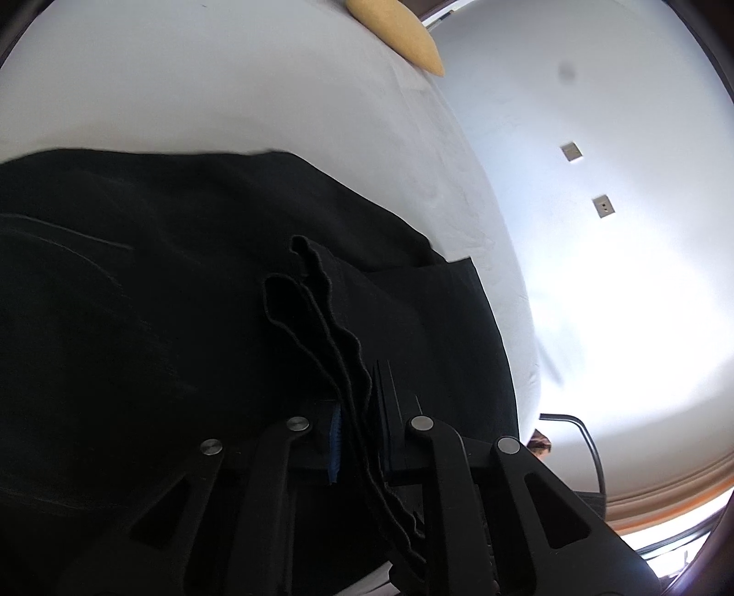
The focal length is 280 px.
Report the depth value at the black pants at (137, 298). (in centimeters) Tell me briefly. It's about 9.7 cm away.
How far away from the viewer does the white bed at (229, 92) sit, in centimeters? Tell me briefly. Approximately 16.8 cm.
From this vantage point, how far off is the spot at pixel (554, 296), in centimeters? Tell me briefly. About 112.5 cm from the camera.
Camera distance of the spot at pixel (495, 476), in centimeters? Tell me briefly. It's 5.7 cm away.
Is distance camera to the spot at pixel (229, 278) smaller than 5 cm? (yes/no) No.
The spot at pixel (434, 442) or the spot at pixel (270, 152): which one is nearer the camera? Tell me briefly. The spot at pixel (434, 442) is in front.
